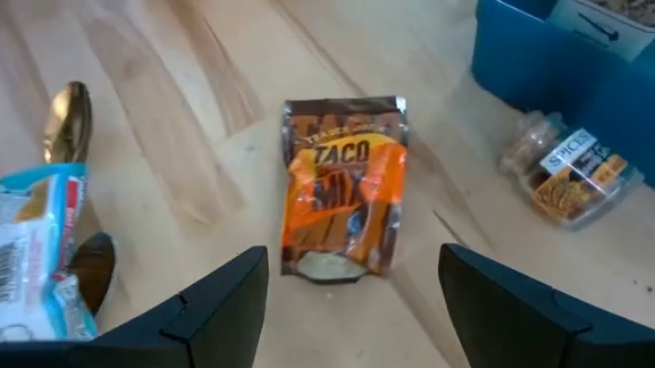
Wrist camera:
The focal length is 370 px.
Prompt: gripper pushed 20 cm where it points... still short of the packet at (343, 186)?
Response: no

